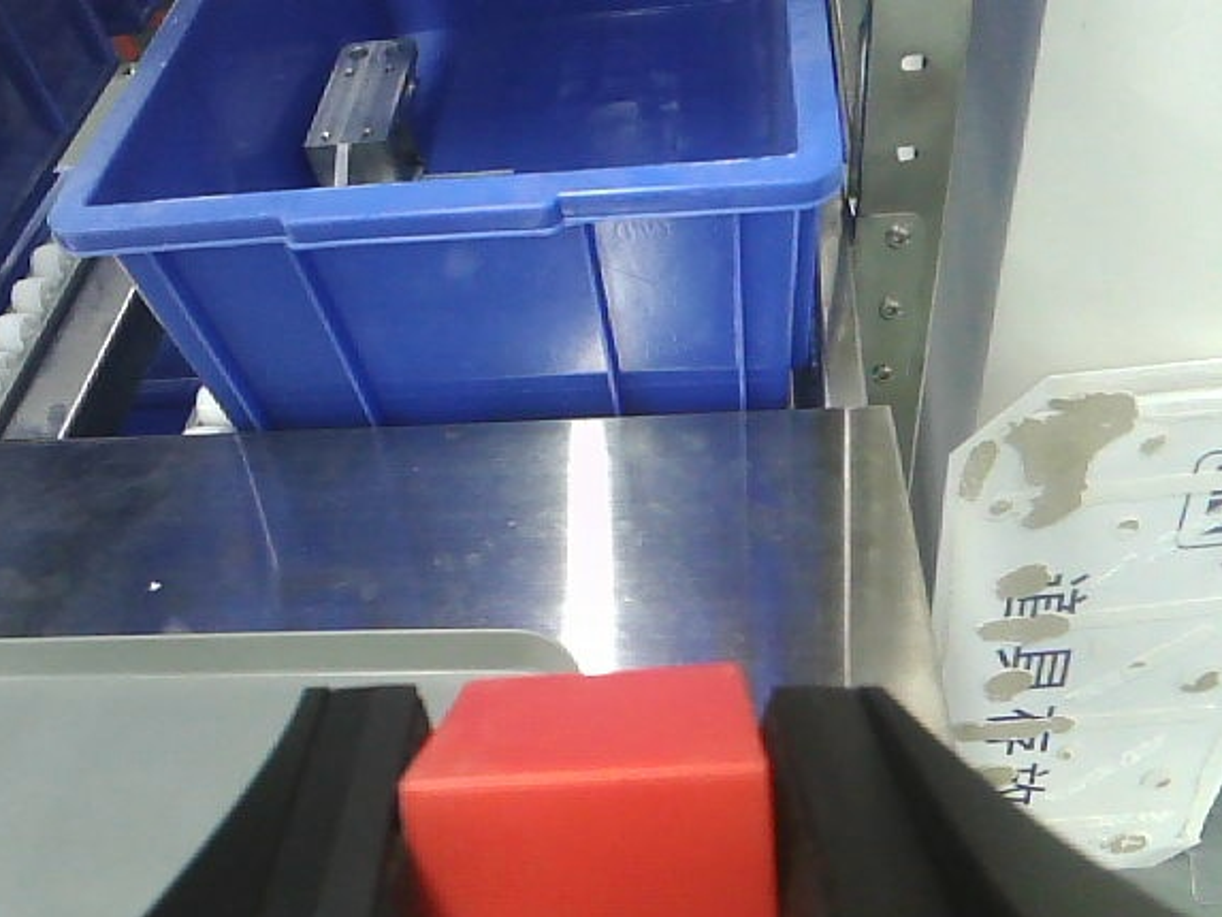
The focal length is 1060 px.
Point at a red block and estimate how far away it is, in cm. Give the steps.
Position in the image: (587, 815)
Endpoints: (417, 863), (771, 842)
Span in the image = sqrt((771 - 417)^2 + (863 - 842)^2) = 355 px
Physical span: about 3.2 cm
Distance from the camera = focal length * physical span / span in the image = 1060 * 3.2 / 355 = 9.6 cm
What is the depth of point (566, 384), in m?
0.558
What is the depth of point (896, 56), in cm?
56.3
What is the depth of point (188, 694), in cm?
44.7
